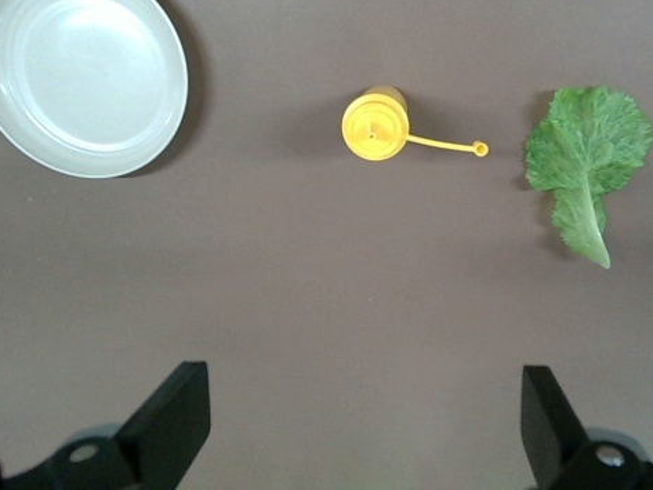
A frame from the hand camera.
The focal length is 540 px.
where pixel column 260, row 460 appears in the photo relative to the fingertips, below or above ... below
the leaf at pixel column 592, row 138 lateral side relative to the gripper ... right
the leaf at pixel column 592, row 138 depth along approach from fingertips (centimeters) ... 34.4
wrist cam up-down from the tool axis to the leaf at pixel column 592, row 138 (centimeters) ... up by 6.2
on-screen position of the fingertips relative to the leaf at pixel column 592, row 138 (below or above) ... below
